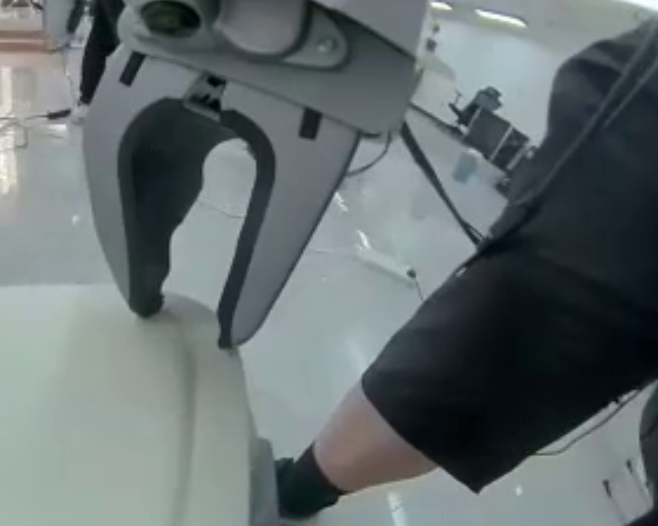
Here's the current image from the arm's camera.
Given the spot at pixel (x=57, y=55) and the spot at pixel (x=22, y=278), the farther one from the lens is the spot at pixel (x=57, y=55).
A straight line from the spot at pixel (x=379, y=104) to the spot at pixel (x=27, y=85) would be two hundred fifty-six centimetres long.
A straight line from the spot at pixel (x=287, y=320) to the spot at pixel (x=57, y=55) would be three hundred forty-eight centimetres long.
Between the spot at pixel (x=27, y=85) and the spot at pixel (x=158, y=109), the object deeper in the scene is the spot at pixel (x=27, y=85).
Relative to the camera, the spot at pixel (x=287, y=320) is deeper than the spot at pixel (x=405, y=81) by eighty centimetres.
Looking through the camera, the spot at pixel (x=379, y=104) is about eleven centimetres away.
